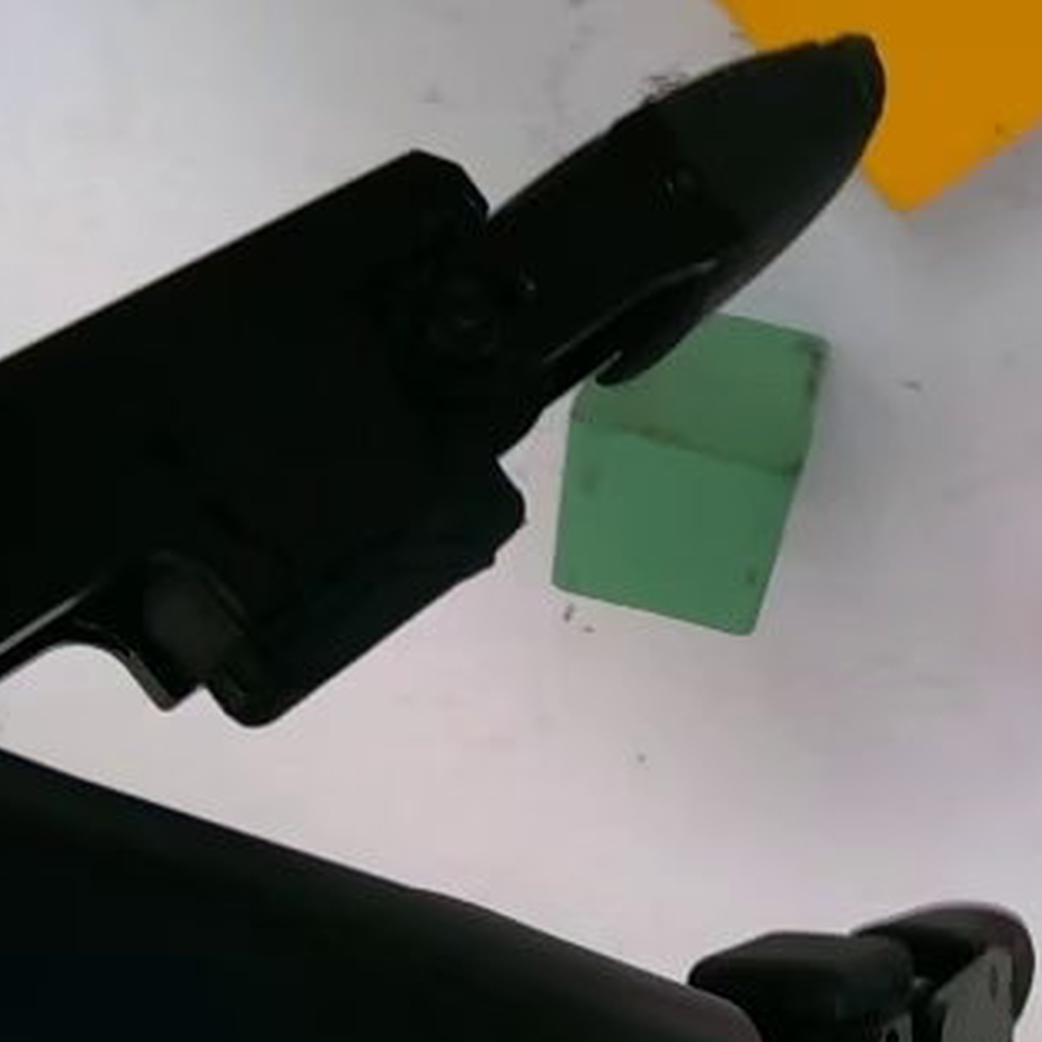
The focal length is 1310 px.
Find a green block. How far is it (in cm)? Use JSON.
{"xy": [684, 464], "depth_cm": 25.5}
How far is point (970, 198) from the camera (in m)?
0.251
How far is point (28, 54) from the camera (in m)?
0.267
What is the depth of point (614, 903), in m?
0.465
